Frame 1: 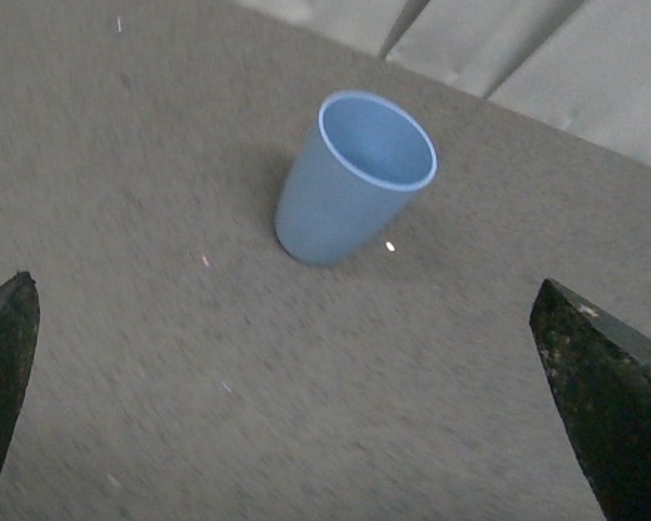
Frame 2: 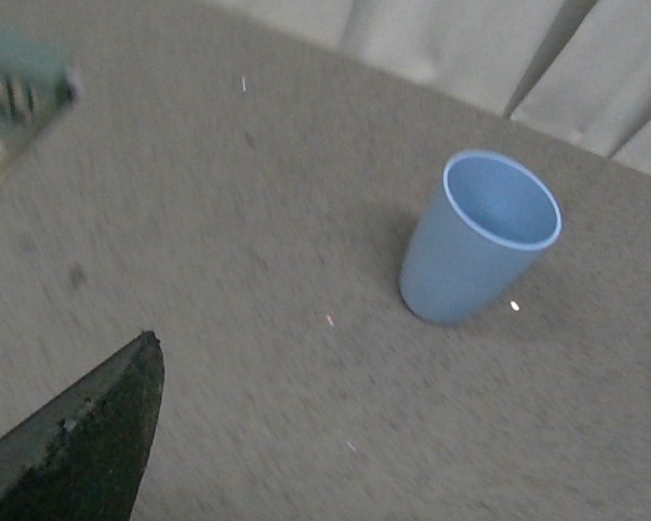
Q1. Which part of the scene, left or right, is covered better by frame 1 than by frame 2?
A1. Right

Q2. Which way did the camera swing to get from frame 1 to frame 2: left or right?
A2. Left

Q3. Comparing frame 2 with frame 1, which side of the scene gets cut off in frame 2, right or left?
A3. Right

